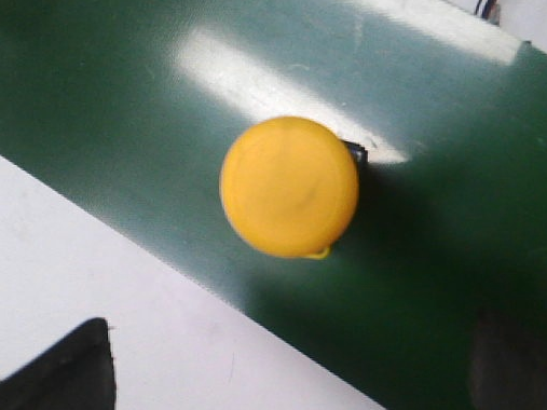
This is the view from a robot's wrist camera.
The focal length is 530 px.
Is pixel (23, 185) located more distant from the camera compared to pixel (414, 373)? Answer: yes
Is pixel (383, 92) located more distant from the camera compared to pixel (31, 349)? Answer: no
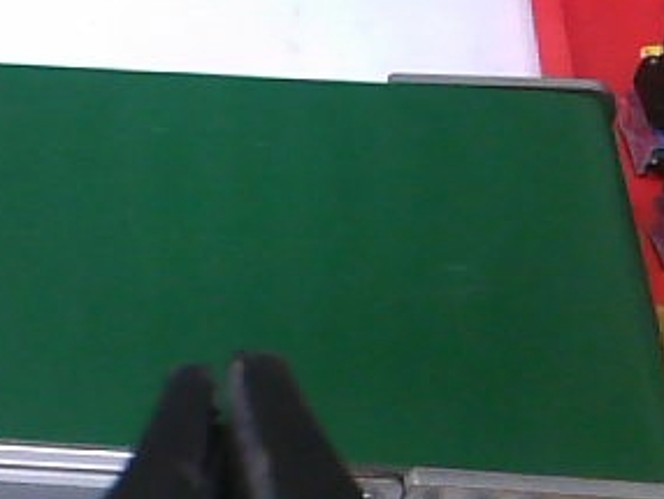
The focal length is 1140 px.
Is pixel (163, 124) located more distant from the camera compared to pixel (444, 463)? Answer: yes
